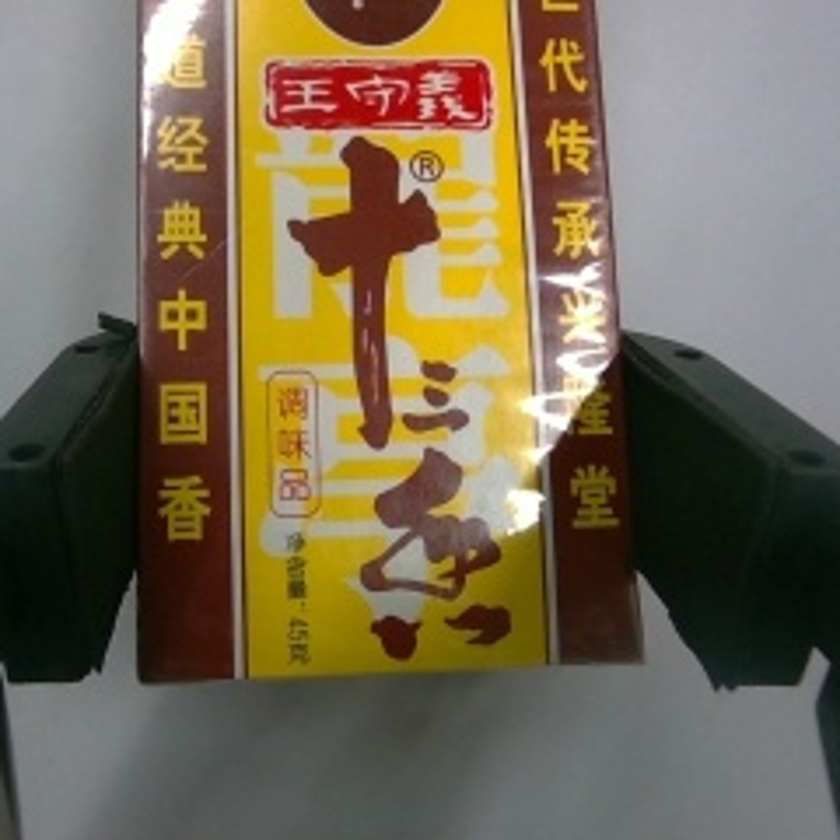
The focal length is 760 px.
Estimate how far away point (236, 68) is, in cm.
8.8
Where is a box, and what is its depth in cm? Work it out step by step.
Location: (383, 526)
Edge pixels: (141, 341), (617, 341)
Size in the image = 617 - 141 = 476 px
True size ≈ 5.4 cm
Distance from the camera = focal length · true size / size in the image = 760 · 5.4 / 476 = 8.6 cm
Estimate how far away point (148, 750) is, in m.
0.11
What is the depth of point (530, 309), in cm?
8.6
